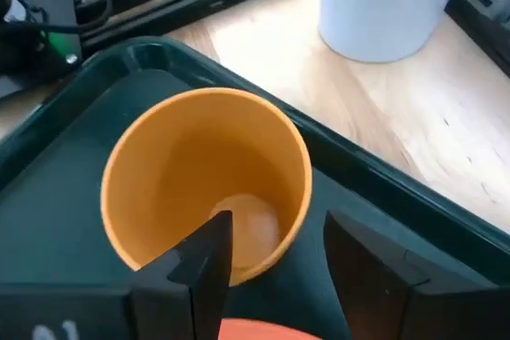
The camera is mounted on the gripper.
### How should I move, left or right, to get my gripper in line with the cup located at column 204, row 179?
Compared with the jaws, the cup located at column 204, row 179 is off to the left.

